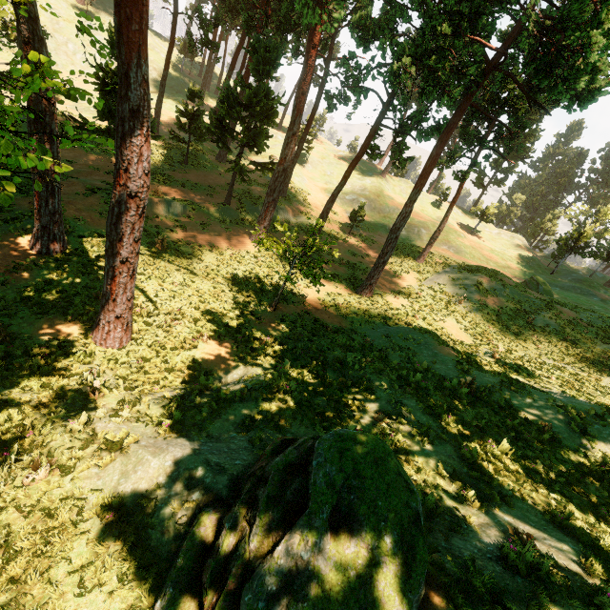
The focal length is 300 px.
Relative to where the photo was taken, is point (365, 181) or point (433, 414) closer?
point (433, 414)

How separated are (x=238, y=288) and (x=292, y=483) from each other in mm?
13502

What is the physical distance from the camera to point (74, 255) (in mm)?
14133

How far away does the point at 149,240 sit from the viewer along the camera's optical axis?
17.5 meters

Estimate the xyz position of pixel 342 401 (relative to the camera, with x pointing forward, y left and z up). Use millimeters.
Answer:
(10555, -1303, -3348)

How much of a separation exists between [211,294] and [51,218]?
23.7 feet

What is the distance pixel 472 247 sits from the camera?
41.3 m

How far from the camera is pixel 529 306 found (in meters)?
25.8

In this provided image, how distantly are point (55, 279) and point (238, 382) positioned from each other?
30.1 ft

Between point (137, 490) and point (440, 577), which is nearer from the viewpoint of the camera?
point (440, 577)

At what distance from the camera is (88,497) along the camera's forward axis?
5660 mm

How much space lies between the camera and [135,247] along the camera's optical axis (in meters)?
9.55

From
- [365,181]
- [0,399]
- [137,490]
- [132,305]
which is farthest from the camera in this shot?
[365,181]

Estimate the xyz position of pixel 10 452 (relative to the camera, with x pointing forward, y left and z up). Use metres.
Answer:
(6.05, 5.85, -2.92)

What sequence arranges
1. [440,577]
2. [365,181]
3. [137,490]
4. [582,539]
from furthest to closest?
[365,181]
[582,539]
[137,490]
[440,577]

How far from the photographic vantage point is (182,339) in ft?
39.5

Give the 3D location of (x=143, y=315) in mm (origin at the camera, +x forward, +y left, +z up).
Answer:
(12570, 6658, -452)

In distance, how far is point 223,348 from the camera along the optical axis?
1291cm

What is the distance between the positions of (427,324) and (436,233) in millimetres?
14578

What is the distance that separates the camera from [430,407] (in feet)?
33.1

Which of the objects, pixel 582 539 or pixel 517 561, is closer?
pixel 517 561

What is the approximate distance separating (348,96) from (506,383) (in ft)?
76.2

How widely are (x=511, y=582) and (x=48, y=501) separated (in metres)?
7.98
